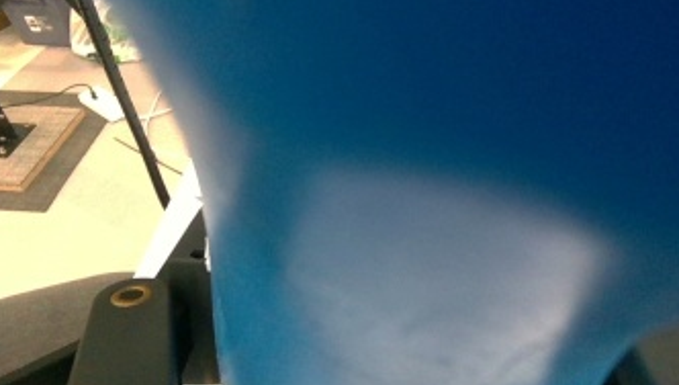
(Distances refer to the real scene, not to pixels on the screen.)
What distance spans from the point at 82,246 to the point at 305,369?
130.2cm

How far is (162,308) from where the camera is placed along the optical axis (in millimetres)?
69

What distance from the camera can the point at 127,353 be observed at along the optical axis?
6.0cm

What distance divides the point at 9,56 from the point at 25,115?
558mm

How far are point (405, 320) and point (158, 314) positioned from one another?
0.038m

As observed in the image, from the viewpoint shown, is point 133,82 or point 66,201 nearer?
point 66,201

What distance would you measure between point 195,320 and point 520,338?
0.175ft

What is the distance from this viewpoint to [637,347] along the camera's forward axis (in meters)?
0.064

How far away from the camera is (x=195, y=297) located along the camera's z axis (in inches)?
3.09

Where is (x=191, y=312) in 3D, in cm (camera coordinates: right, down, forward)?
(-2.7, 2.1, 7.8)

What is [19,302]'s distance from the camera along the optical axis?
360mm

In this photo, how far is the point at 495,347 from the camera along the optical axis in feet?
0.212

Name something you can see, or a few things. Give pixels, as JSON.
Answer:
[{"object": "bottle", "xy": [455, 99]}]

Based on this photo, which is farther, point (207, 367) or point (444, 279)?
point (207, 367)

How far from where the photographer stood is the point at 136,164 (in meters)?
1.410

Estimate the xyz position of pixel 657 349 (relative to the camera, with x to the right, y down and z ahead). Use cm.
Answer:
(4.3, 2.1, 6.3)

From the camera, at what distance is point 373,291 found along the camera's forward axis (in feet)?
0.201
